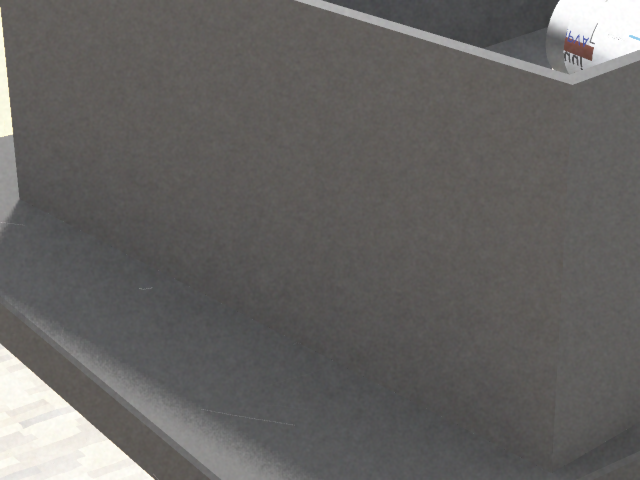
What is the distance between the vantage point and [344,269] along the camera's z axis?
0.74 meters

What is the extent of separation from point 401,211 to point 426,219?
0.01 m

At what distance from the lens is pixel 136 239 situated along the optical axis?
862 mm

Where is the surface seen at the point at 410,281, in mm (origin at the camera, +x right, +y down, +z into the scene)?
(39, 18, 706)

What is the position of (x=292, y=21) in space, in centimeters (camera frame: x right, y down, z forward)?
(-1.2, -9.6, 71.3)

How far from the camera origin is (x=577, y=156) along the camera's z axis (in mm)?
620

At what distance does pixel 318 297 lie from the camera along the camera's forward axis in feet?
2.49

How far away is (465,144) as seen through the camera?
655 mm

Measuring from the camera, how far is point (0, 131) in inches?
93.74

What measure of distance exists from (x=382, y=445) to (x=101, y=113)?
10.22 inches

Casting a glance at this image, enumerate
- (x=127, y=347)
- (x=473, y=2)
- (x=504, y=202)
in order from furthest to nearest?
(x=473, y=2) > (x=127, y=347) > (x=504, y=202)

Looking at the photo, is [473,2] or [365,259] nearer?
[365,259]

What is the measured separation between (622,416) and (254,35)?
23.5 centimetres

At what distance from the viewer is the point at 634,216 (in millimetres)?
659

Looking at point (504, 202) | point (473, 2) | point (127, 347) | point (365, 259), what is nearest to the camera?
point (504, 202)

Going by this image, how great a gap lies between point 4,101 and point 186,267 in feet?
5.24

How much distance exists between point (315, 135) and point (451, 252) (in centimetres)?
8.9

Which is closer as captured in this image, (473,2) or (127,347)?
(127,347)

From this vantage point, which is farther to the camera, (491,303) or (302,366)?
(302,366)

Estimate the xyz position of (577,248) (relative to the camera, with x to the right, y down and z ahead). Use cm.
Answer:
(10.1, 0.3, 63.8)

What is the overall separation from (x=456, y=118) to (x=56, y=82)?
29.8 centimetres

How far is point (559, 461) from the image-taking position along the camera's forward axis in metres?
0.68

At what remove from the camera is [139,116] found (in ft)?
2.71
